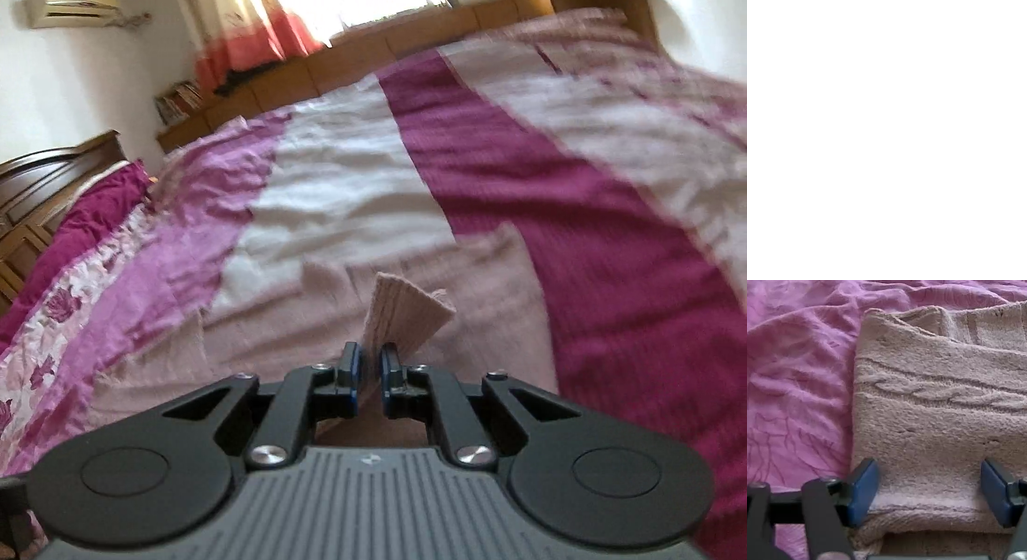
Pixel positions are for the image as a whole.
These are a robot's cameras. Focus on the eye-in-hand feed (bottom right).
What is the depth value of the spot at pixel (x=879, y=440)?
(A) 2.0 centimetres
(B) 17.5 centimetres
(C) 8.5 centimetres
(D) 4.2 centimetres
(B) 17.5 centimetres
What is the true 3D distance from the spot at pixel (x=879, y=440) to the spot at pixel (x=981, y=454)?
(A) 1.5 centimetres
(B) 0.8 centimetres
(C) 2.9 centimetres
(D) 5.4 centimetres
(D) 5.4 centimetres
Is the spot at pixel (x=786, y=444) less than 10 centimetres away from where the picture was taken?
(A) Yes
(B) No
(B) No
